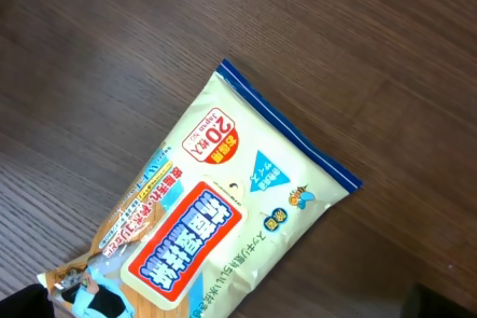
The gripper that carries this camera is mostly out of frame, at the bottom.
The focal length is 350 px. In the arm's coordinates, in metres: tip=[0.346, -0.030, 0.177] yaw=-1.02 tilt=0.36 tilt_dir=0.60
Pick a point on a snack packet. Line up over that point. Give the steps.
Snack packet: pixel (238, 184)
Where the gripper would land: (231, 205)
Gap right in the image: about 0.005 m
Gap up in the image: about 0.014 m
Image right, in the arm's axes = (cos(yaw), sin(yaw)) = (cos(-1.02), sin(-1.02)) = (0.523, -0.852)
Image up, in the arm's axes = (-sin(yaw), cos(yaw)) = (0.852, 0.523)
Move = gap right * image right + gap up * image up = 0.005 * (0.523, -0.852) + 0.014 * (0.852, 0.523) = (0.015, 0.003) m
New position = tip + move = (0.346, -0.030) + (0.015, 0.003) = (0.361, -0.027) m
Length of the move = sqrt(0.015^2 + 0.003^2) = 0.015 m
Lined up already (within 0.02 m)? 0.015 < 0.02, so yes
